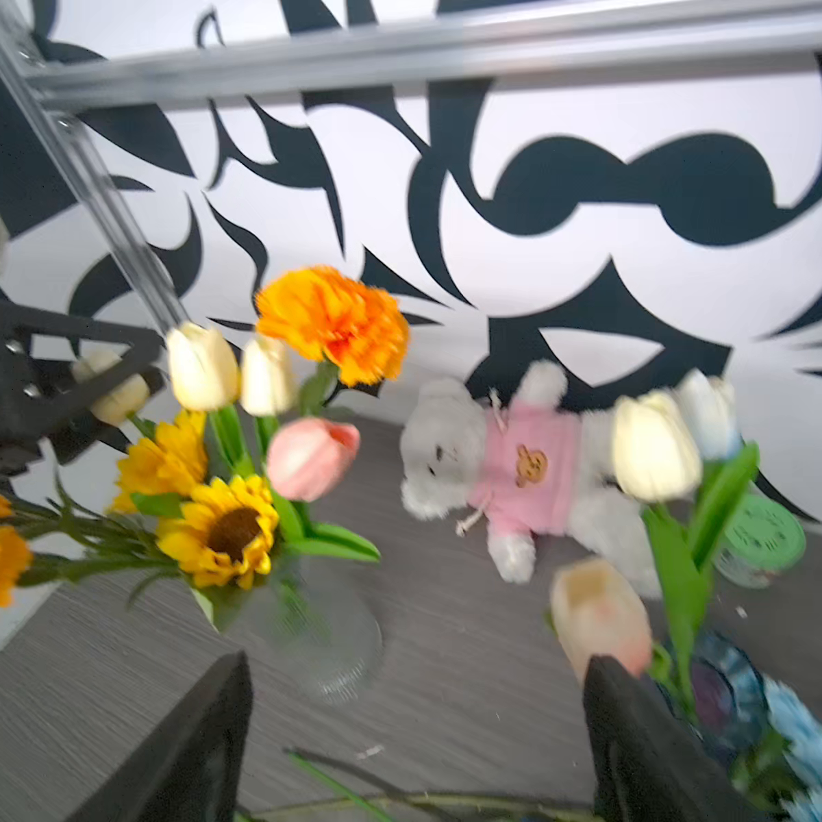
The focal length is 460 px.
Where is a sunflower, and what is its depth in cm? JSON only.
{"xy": [218, 540], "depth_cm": 26.5}
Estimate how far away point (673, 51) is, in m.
0.28
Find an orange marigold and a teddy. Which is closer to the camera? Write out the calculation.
Orange marigold: pixel (342, 320), depth ≈ 22.3 cm
Teddy: pixel (520, 460), depth ≈ 47.0 cm
Compare the depths: 22.3 < 47.0
Answer: orange marigold
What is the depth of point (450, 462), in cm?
47.8
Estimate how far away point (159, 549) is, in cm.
25.1
